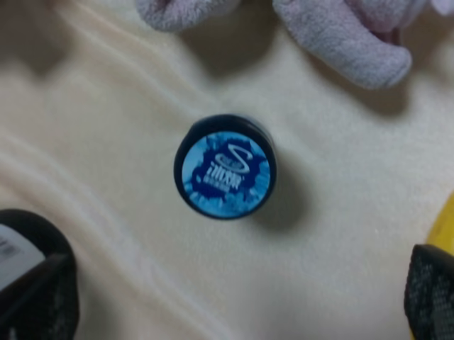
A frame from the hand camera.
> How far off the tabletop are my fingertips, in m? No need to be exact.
0.16 meters.
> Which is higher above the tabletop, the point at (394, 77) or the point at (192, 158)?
The point at (192, 158).
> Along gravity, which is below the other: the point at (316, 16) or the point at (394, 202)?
The point at (394, 202).
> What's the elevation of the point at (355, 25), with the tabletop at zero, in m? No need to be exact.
0.06 meters.
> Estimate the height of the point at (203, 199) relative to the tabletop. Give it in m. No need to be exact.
0.08 meters.
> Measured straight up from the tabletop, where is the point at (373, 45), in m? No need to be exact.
0.06 meters.
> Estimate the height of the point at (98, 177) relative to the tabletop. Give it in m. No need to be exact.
0.00 meters.
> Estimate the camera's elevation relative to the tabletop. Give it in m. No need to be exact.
0.27 meters.
